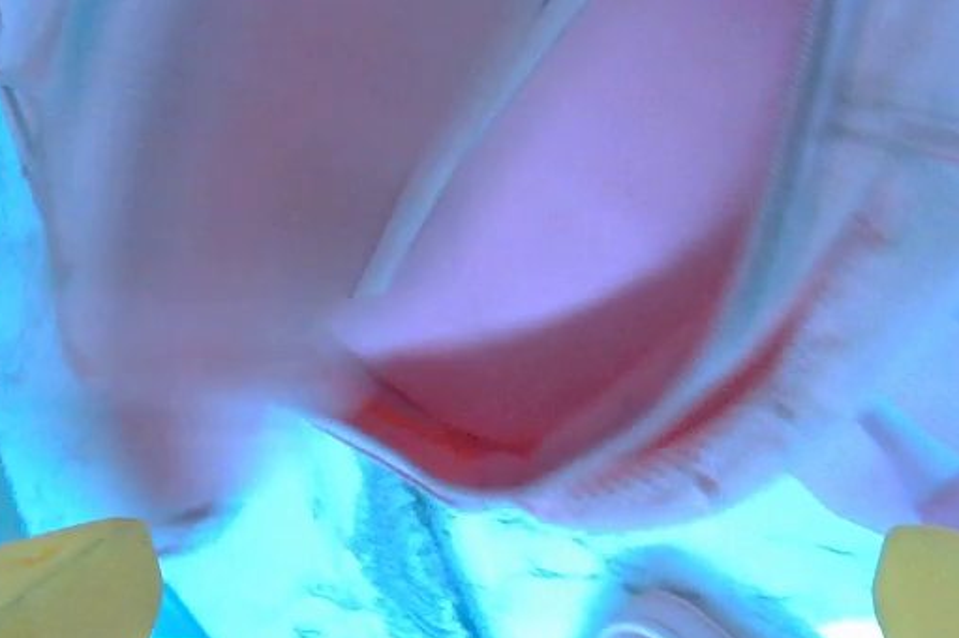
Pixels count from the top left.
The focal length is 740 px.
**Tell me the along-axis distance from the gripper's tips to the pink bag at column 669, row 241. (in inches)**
5.0

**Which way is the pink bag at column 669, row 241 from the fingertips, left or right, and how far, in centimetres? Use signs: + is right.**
+4.3

